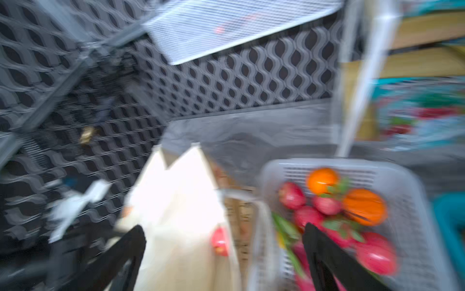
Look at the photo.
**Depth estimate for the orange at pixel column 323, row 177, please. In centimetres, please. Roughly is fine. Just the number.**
32

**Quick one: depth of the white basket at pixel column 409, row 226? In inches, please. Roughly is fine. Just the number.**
10

